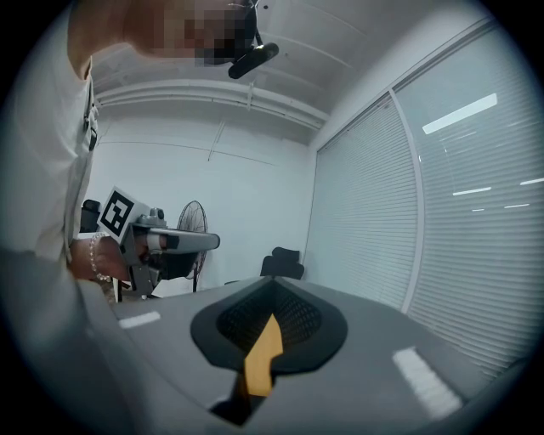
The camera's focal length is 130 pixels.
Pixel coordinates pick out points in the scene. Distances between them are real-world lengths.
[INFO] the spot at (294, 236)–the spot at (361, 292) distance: 3.6 feet
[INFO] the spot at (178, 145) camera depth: 4.7 feet
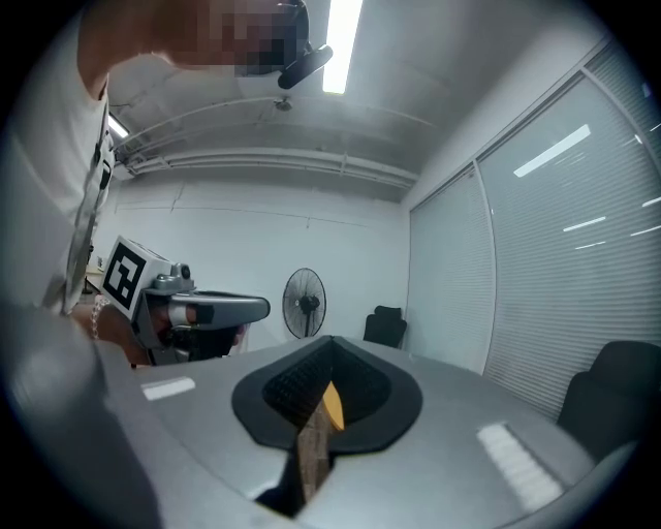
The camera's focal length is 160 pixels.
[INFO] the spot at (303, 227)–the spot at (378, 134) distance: 5.5 feet
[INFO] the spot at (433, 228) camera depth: 4.8 feet
